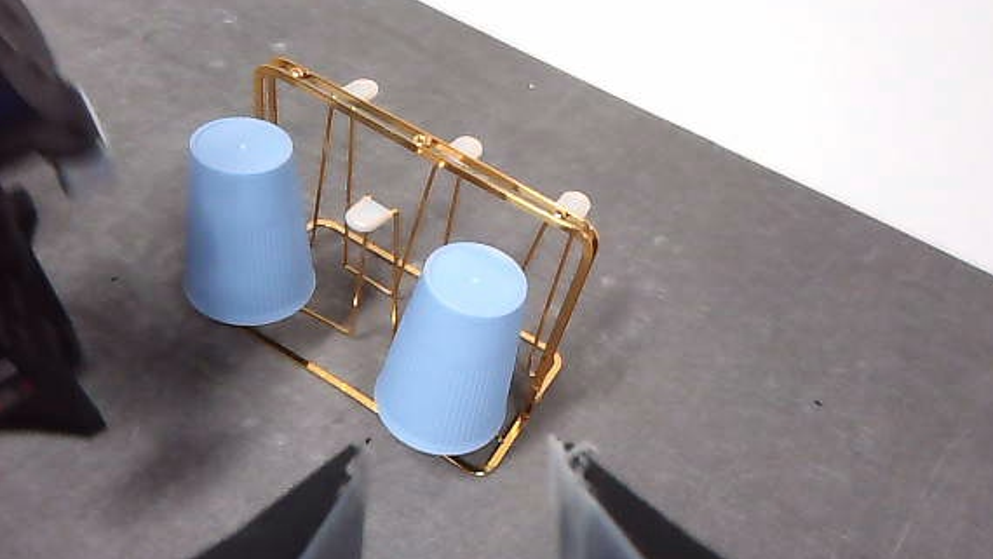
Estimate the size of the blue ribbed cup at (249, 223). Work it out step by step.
True size ~ 12.0 cm
Edges: (249, 119), (249, 324)
Size in the image = 324 - 119 = 205 px
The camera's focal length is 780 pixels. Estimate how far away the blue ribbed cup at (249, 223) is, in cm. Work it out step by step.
Depth = focal length * true size / size in the image = 780 * 12.0 / 205 = 45.7 cm
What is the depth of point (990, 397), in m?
0.639
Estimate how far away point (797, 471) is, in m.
0.551
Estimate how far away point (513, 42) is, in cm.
86.6
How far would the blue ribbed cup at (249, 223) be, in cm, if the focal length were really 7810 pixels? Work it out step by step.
Depth = focal length * true size / size in the image = 7810 * 12.0 / 205 = 457.2 cm
